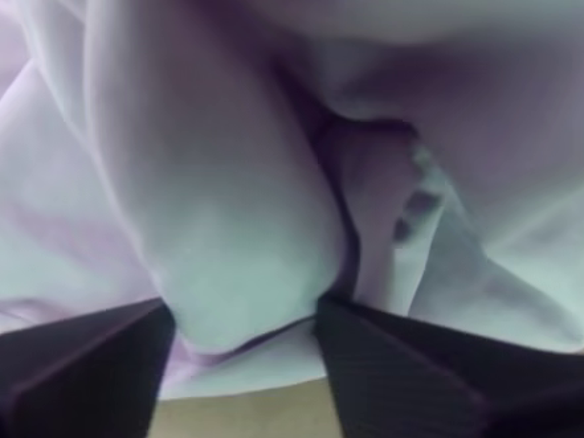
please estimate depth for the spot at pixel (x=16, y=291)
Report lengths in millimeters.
129 mm from the camera.
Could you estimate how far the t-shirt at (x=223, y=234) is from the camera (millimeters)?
About 98 mm.
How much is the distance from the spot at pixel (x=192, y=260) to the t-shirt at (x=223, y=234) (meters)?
Around 0.009 m, point to point.
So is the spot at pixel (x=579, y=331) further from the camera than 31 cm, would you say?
No
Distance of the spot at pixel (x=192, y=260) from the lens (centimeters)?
That's 9.9 cm.
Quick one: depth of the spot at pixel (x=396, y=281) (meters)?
0.118 m.
